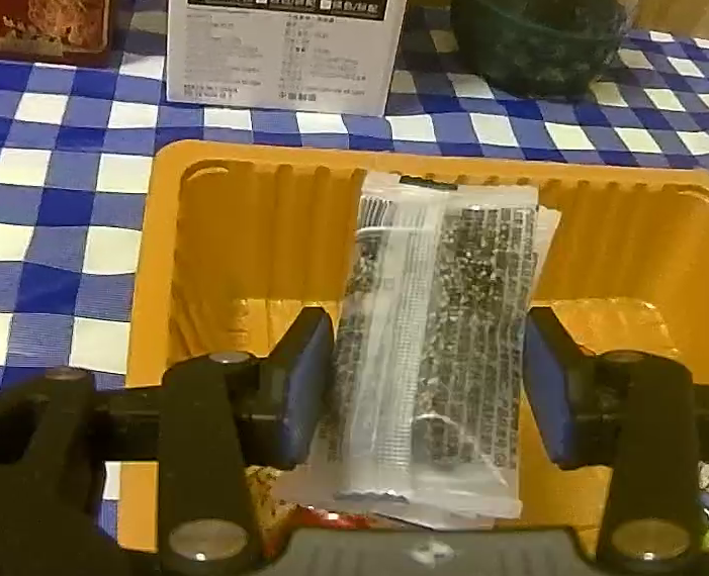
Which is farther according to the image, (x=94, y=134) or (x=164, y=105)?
(x=164, y=105)

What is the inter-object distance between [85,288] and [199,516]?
0.895 feet

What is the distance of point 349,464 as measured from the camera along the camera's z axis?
0.481 ft

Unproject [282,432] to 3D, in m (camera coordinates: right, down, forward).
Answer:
(-0.010, 0.020, 0.102)

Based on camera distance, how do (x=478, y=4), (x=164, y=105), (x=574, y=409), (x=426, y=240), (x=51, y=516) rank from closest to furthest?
(x=51, y=516) → (x=574, y=409) → (x=426, y=240) → (x=164, y=105) → (x=478, y=4)

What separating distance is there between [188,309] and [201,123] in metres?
0.184

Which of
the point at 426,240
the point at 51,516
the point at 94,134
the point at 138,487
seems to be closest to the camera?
the point at 51,516

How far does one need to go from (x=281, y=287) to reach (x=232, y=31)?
0.525 feet

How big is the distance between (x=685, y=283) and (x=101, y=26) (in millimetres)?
362

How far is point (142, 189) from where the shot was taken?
0.373 meters

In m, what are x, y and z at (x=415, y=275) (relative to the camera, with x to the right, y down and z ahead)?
(0.013, -0.003, 0.159)

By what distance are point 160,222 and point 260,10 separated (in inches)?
7.05

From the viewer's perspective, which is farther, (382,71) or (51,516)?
(382,71)

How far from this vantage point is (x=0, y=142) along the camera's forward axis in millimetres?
372

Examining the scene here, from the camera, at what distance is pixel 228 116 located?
43.2 centimetres

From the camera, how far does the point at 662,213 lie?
0.350 m

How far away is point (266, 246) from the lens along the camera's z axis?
326 mm

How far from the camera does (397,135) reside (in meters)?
0.443

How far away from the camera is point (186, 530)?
69mm

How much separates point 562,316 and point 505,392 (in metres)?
0.225

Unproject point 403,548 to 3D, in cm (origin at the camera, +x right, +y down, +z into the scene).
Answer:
(0.4, 2.4, 6.5)

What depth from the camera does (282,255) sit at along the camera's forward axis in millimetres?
330

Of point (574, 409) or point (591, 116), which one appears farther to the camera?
point (591, 116)
